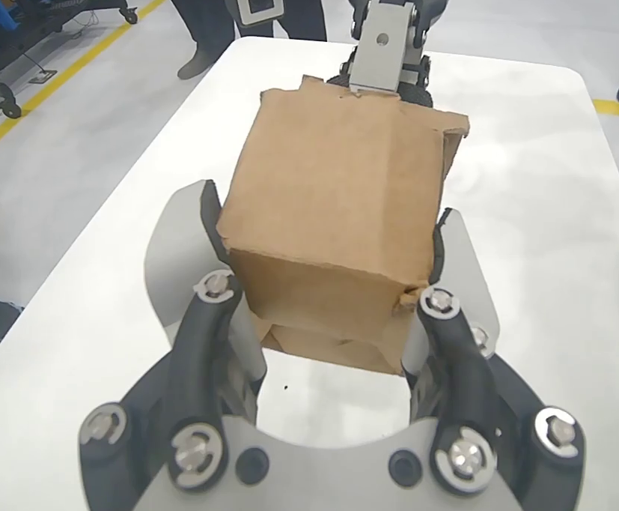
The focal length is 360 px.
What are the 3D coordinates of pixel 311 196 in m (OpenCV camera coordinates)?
(0.001, -0.018, 0.112)

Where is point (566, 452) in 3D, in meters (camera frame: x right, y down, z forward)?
(0.049, 0.038, 0.067)

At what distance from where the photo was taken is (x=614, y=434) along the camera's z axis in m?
0.26

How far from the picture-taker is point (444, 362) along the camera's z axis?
7.8cm

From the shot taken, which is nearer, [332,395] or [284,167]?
[284,167]

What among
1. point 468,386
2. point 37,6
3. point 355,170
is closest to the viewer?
point 468,386

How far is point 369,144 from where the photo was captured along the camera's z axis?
0.12 metres

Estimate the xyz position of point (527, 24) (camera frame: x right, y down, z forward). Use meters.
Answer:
(1.169, -1.231, 1.688)

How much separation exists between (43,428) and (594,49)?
229.3 centimetres

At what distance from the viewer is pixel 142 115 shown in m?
1.55

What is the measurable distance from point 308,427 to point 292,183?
228 millimetres

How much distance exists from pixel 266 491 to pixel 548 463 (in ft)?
0.17

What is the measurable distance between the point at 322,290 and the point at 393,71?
0.345 ft

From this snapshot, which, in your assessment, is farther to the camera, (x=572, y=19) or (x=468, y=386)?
(x=572, y=19)

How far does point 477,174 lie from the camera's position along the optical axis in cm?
40.9

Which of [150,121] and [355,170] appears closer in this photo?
[355,170]

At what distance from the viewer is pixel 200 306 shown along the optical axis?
3.39 inches

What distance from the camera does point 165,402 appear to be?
7.3cm

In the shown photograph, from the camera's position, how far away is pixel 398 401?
28.8 centimetres

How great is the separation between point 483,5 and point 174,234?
2497mm

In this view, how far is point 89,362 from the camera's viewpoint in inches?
12.81

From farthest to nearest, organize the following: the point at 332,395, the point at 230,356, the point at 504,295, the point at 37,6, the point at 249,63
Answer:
the point at 37,6 > the point at 249,63 > the point at 504,295 > the point at 332,395 > the point at 230,356

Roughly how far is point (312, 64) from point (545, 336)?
505 mm
